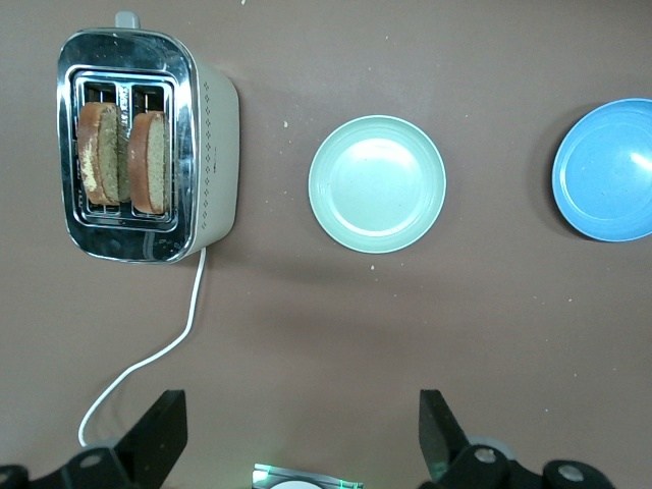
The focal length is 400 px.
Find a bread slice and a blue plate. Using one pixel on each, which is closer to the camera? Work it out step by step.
Bread slice: at (148, 140), depth ≈ 38.2 cm
Blue plate: at (603, 162), depth ≈ 56.4 cm
Compare the depths: 38.2 < 56.4
Answer: bread slice
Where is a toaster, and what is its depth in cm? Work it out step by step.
Pixel: (125, 65)
Edge pixels: (148, 31), (148, 262)
Span in the image = 262 - 31 = 231 px
Real span ≈ 24.4 cm
Depth = focal length * real span / span in the image = 400 * 24.4 / 231 = 42.3 cm
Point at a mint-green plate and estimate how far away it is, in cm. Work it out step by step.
Pixel: (377, 180)
Edge pixels: (377, 115), (377, 253)
Span in the image = 253 - 115 = 138 px
Real span ≈ 19.9 cm
Depth = focal length * real span / span in the image = 400 * 19.9 / 138 = 57.7 cm
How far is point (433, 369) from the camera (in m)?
0.648
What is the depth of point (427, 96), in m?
0.568
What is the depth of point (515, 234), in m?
0.599
